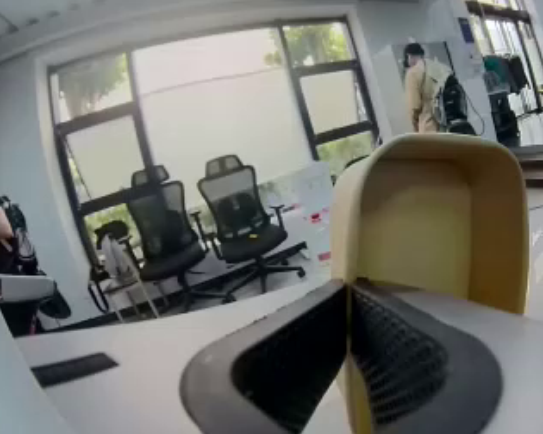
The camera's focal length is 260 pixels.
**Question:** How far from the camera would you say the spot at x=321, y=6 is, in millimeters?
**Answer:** 2184

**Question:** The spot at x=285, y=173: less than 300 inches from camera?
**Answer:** yes

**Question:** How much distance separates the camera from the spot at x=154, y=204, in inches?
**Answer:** 89.5

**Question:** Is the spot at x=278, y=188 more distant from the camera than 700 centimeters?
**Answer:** no

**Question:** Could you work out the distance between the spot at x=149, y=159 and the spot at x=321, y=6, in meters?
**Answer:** 2.384

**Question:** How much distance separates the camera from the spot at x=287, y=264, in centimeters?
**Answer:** 247.3

